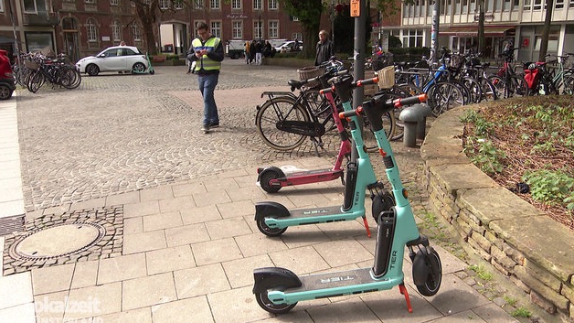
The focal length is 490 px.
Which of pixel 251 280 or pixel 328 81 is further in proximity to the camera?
pixel 328 81

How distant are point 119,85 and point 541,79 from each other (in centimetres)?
1469

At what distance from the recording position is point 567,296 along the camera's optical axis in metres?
2.63

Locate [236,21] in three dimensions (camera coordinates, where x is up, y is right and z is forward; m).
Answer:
(18.56, -6.72, 64.86)

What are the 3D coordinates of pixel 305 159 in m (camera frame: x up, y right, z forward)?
(0.02, 0.26, 6.72)

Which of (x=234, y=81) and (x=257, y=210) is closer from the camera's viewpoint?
(x=257, y=210)

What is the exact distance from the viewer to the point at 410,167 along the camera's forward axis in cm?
613

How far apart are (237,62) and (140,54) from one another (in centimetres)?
1264

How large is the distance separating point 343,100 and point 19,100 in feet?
44.3

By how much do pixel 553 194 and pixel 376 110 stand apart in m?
1.73

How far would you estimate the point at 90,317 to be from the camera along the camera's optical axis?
314cm

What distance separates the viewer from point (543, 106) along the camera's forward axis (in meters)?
7.03

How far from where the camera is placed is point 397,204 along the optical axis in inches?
118

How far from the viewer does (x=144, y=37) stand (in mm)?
37150

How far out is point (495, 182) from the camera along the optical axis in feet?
13.3

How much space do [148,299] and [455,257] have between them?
89.6 inches

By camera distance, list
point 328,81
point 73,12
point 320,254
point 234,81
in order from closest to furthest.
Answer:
point 320,254, point 328,81, point 234,81, point 73,12

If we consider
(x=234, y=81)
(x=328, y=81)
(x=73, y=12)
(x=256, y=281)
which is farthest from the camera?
(x=73, y=12)

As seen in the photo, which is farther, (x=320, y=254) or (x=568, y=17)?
(x=568, y=17)

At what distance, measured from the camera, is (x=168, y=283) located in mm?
3512

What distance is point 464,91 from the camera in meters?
9.08

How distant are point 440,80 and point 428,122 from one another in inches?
43.7

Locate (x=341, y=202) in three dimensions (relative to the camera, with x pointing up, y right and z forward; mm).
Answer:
(-427, 565, 5023)
